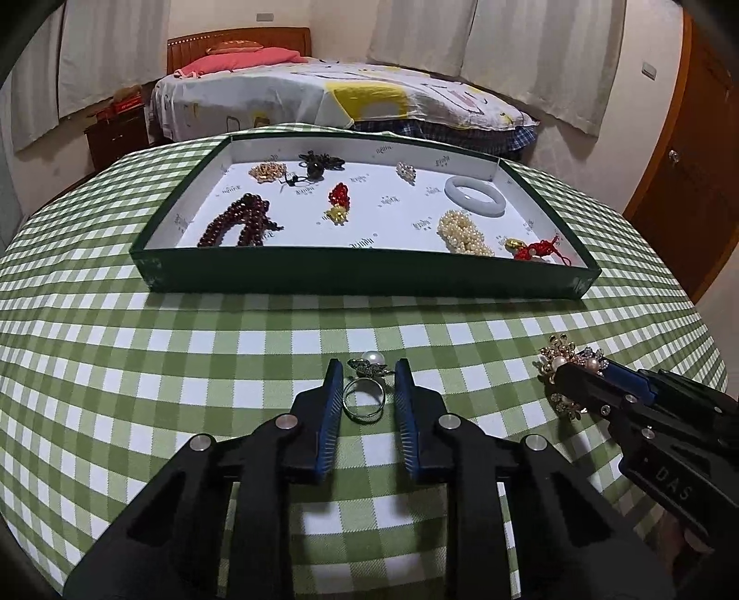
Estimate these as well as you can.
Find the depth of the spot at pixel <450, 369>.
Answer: 5.5 inches.
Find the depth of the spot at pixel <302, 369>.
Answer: 5.1 inches.
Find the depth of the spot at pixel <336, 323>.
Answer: 5.9 inches.
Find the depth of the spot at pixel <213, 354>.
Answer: 5.0 inches.
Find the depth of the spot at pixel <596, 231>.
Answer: 12.1 inches.
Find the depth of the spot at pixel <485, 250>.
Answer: 7.9 inches.
